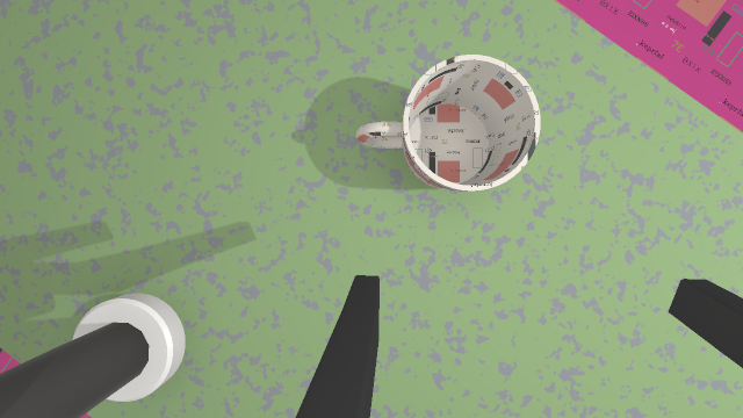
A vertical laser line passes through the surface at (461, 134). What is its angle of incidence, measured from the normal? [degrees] 0 degrees
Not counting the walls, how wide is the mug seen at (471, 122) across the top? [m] 0.082m
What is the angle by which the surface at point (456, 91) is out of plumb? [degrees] 6 degrees
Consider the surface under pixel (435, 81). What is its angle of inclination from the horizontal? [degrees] 87 degrees
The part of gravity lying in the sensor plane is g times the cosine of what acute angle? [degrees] 89 degrees
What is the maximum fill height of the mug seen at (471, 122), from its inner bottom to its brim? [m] 0.069m
